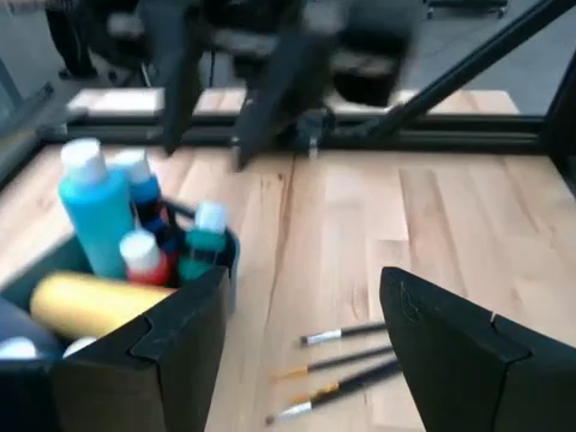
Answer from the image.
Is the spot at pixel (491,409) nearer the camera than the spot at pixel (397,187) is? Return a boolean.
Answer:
true
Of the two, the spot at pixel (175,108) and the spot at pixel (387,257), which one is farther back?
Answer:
the spot at pixel (387,257)
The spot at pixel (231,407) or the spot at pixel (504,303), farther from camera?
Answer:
the spot at pixel (504,303)
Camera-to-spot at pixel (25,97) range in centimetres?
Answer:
250.4 cm
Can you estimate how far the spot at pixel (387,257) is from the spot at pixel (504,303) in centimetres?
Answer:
11.2 cm
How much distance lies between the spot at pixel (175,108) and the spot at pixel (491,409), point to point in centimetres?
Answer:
18.6 cm
